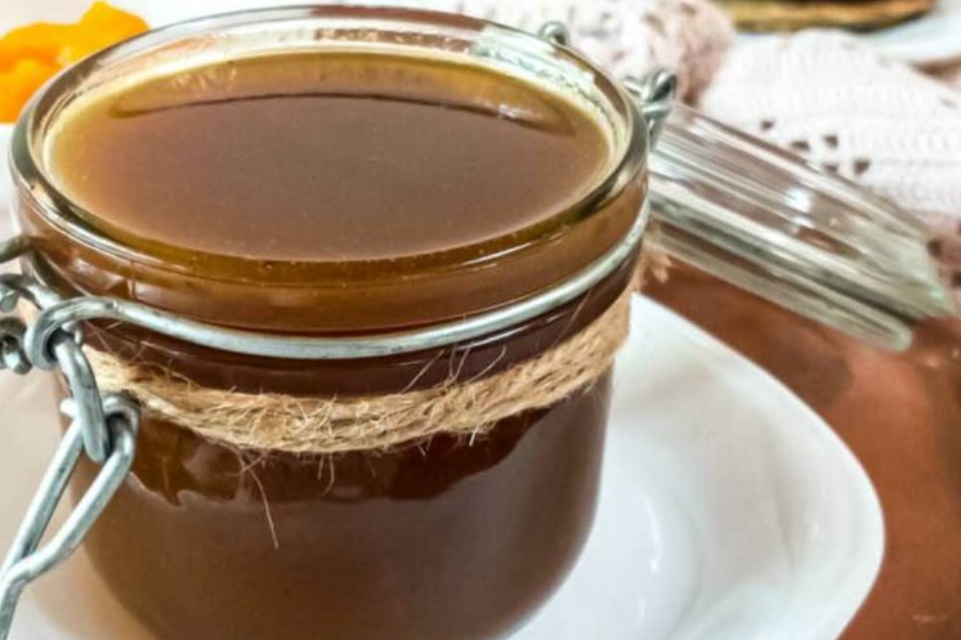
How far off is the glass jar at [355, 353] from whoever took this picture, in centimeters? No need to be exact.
31 centimeters
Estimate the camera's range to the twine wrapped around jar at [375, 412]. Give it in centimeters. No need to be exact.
31 centimeters
